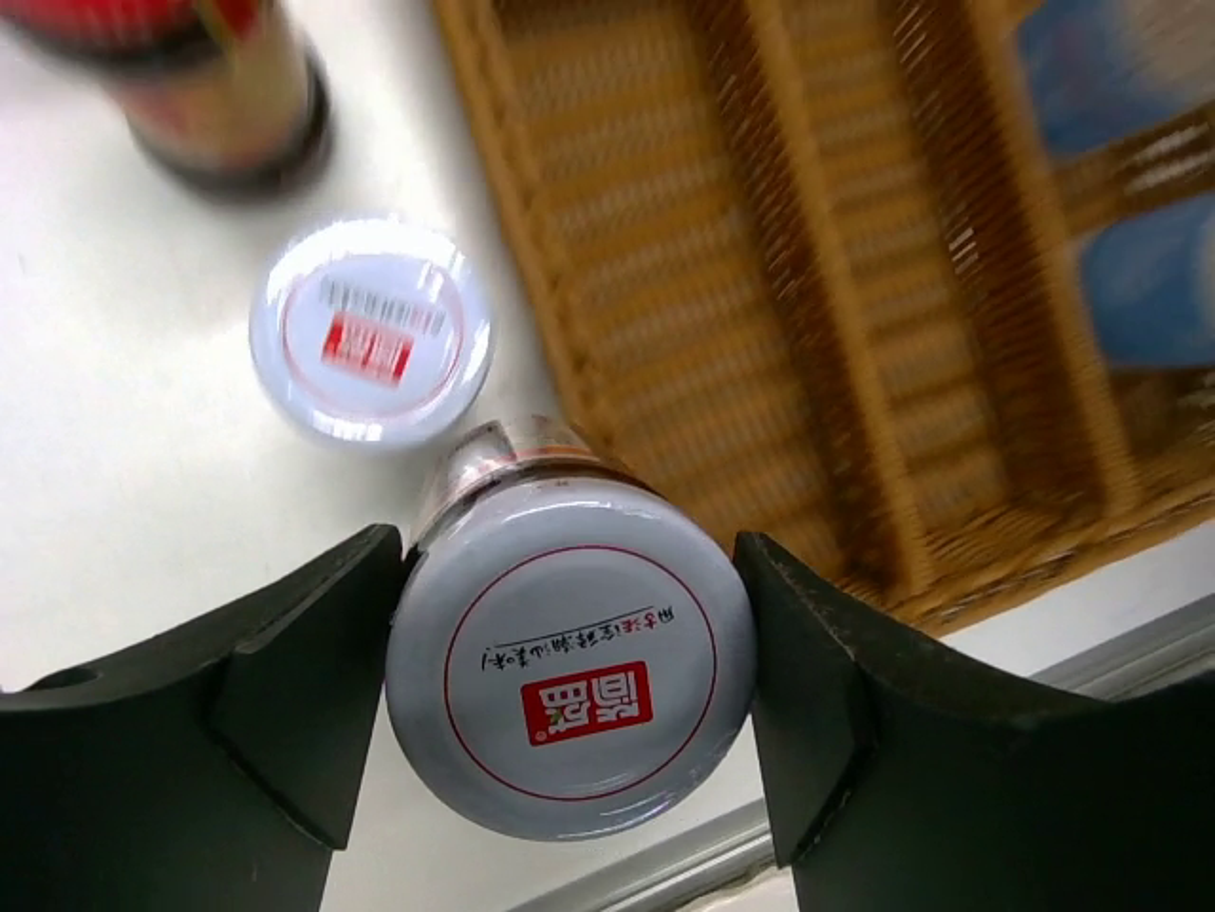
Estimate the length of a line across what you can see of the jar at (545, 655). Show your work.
Physical span ≈ 5.8 cm
Edges: (438, 795), (665, 502)
Apparent span = √((665 − 438)² + (795 − 502)²) = 371 px
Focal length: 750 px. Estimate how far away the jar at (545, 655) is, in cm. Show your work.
Distance from the camera = focal length × physical span / apparent span = 750 × 5.8 / 371 = 11.7 cm
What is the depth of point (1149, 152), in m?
0.32
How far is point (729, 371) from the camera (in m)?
0.30
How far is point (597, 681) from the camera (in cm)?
11.5
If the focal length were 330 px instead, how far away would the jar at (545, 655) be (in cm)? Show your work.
Distance from the camera = focal length × physical span / apparent span = 330 × 5.8 / 371 = 5.2 cm
